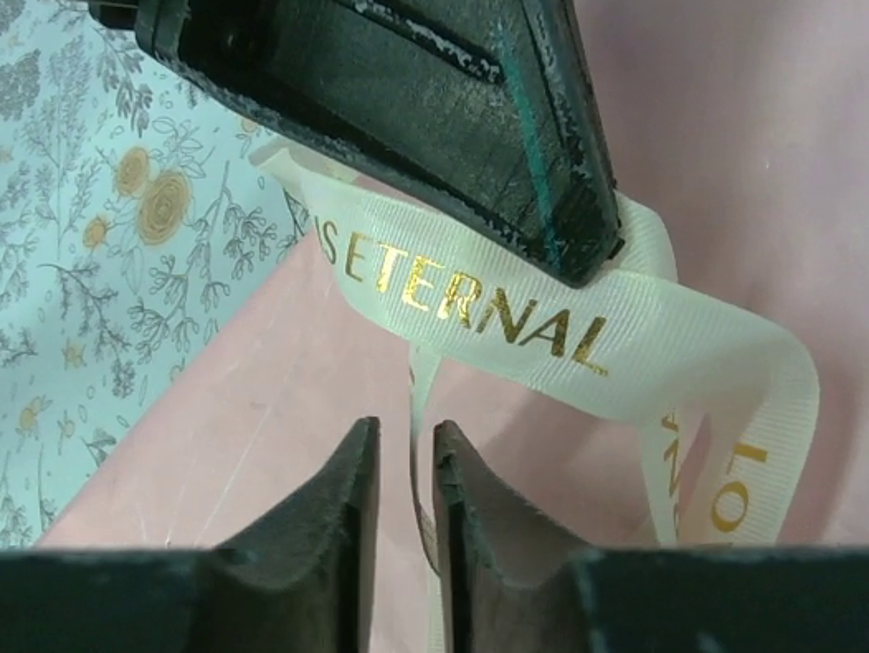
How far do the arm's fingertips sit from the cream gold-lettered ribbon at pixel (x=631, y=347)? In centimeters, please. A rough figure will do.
around 6 centimeters

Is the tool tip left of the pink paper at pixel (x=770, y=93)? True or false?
true

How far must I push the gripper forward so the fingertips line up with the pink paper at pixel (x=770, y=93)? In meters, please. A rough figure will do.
around 0.04 meters

